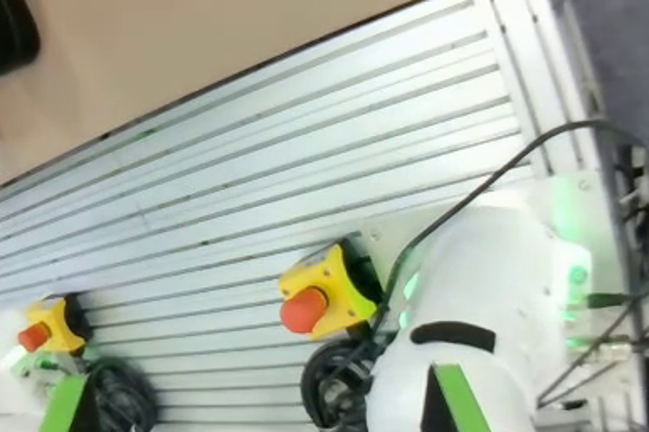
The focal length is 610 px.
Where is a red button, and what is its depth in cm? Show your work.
Position in the image: (306, 306)
Edges: (288, 329), (317, 290)
Apparent size = √((317 − 288)² + (329 − 290)²) = 49 px
Actual size ≈ 4.8 cm
Depth = focal length × actual size ÷ apparent size = 610 × 4.8 ÷ 49 = 59.8 cm
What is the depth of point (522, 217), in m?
0.511
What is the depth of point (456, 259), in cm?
48.7
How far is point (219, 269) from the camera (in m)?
0.748
